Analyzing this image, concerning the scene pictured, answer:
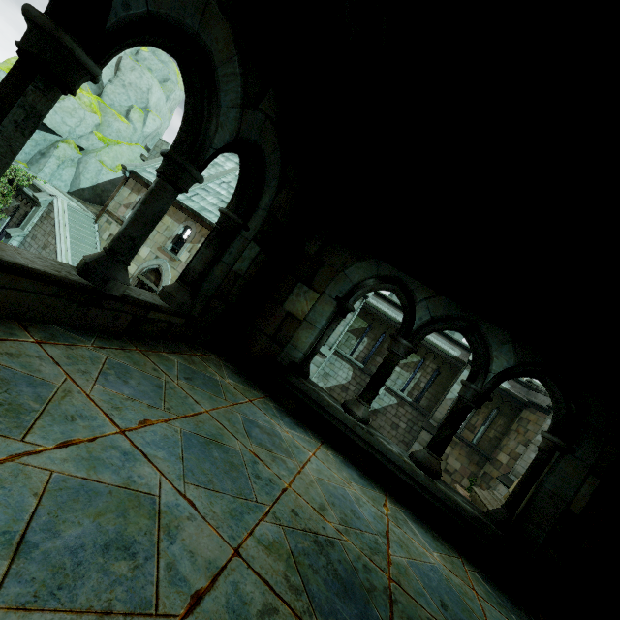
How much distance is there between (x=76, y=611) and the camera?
91 cm

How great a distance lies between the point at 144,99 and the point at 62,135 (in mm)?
7282

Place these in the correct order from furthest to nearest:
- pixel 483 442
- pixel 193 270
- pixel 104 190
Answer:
pixel 104 190 > pixel 483 442 > pixel 193 270

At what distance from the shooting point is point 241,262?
3795 millimetres

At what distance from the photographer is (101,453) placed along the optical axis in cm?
149

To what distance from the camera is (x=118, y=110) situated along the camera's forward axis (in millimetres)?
24781

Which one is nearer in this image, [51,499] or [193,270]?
[51,499]

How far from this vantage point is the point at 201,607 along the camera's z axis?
1.14m

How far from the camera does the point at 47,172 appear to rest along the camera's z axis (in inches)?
838

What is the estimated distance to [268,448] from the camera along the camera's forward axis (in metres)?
2.64

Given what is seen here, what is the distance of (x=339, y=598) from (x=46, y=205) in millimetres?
22811

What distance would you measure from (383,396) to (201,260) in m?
17.1

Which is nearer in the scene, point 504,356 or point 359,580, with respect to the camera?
point 359,580

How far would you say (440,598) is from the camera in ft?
7.24

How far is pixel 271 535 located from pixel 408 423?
709 inches

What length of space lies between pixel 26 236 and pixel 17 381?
71.0 feet

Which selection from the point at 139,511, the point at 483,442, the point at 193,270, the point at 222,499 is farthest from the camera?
the point at 483,442

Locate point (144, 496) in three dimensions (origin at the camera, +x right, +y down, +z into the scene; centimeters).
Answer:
(-76, 86, 142)

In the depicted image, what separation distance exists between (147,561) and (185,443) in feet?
2.73

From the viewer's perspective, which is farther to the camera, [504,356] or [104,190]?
[104,190]

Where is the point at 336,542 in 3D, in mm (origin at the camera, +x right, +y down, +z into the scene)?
(175, 1523, 2035)

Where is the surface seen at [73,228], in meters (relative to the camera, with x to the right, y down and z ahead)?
(-13.84, -4.78, 18.11)

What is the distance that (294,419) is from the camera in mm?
3752
